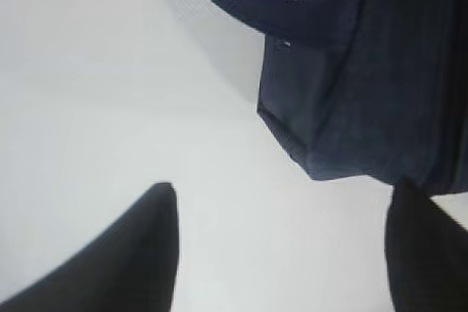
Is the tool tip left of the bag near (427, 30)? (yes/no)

Yes

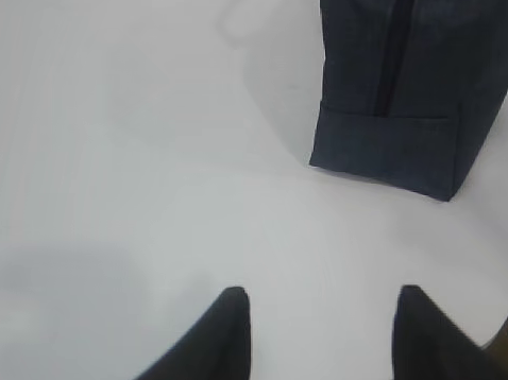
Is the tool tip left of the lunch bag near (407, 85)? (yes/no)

Yes

